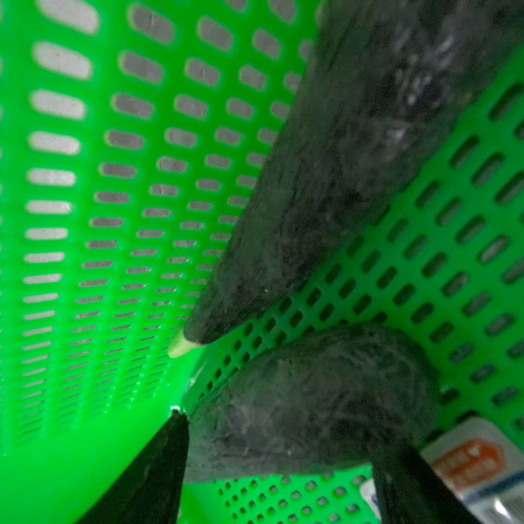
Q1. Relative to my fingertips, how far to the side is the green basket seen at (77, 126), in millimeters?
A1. left: 45

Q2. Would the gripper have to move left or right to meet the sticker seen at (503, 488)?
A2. right

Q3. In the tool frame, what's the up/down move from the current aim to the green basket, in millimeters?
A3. up: 84

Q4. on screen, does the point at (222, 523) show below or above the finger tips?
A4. below

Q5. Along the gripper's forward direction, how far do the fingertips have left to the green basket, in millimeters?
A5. 6

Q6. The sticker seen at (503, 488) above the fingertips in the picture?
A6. no

